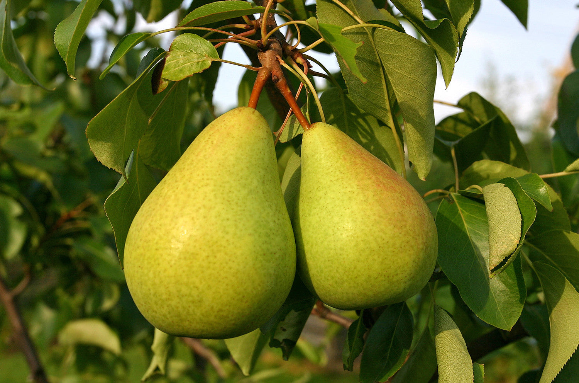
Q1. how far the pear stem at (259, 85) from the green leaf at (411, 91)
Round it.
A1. About 3 inches

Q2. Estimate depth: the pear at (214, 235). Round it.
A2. About 12 inches

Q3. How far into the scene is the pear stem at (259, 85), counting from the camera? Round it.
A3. About 13 inches

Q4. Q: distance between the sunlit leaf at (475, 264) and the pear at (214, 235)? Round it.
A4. About 5 inches

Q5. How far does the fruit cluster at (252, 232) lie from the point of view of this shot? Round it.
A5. About 12 inches

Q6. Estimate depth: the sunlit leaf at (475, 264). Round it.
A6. About 13 inches

